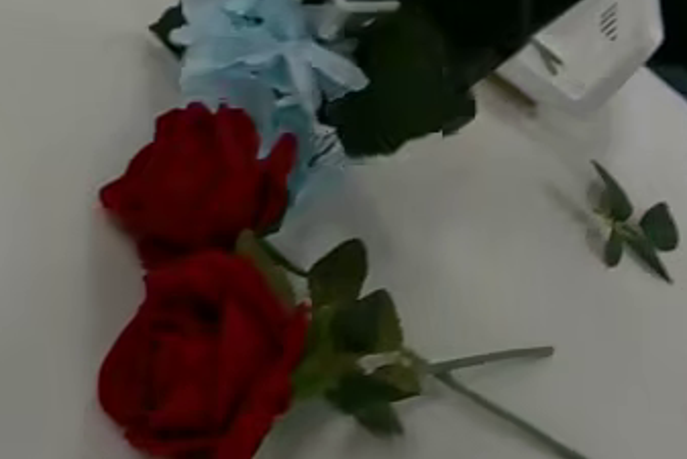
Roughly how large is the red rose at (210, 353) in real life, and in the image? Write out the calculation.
Physical span ≈ 7.6 cm
Edges: (155, 453), (257, 271)
Span in the image = √((257 − 155)² + (453 − 271)²) = 209 px
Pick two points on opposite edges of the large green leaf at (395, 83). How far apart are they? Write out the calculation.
Physical span ≈ 7.5 cm
Edges: (329, 114), (450, 59)
Span in the image = √((450 − 329)² + (114 − 59)²) = 133 px
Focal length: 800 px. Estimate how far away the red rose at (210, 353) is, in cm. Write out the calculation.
Distance = focal length × physical span ÷ span in the image = 800 × 7.6 ÷ 209 = 29.1 cm
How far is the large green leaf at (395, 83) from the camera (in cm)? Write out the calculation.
Distance = focal length × physical span ÷ span in the image = 800 × 7.5 ÷ 133 = 45.1 cm
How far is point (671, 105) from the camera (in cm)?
97.8
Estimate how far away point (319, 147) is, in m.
0.453
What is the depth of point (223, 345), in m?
0.282
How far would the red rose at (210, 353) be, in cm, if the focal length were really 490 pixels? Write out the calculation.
Distance = focal length × physical span ÷ span in the image = 490 × 7.6 ÷ 209 = 17.8 cm
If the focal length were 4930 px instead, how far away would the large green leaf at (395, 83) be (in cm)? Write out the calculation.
Distance = focal length × physical span ÷ span in the image = 4930 × 7.5 ÷ 133 = 278.0 cm
